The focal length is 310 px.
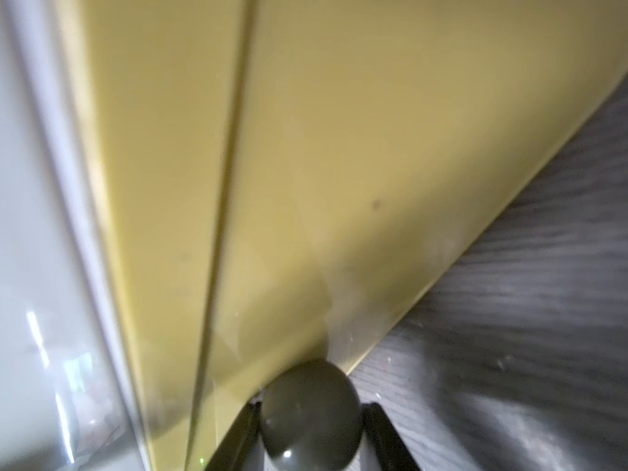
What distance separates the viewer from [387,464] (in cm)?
6.9

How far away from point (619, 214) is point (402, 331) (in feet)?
0.20

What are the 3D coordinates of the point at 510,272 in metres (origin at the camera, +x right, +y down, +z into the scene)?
(0.043, 0.008, 0.066)

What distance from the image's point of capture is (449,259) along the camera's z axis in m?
0.08

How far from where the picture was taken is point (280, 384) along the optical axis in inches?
3.33

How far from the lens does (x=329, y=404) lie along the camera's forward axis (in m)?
0.08

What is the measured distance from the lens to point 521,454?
0.07m

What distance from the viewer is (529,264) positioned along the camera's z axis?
6.3 cm

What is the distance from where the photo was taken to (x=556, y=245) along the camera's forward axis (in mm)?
59

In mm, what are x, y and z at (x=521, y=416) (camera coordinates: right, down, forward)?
(46, 38, 68)

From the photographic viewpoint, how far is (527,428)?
0.07 meters

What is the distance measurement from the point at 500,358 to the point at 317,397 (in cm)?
4.6

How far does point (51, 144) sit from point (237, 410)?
88mm

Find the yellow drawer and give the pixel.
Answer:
[369, 154]

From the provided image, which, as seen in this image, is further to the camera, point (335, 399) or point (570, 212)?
point (335, 399)

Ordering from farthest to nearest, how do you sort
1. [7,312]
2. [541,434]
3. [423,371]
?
[423,371]
[541,434]
[7,312]
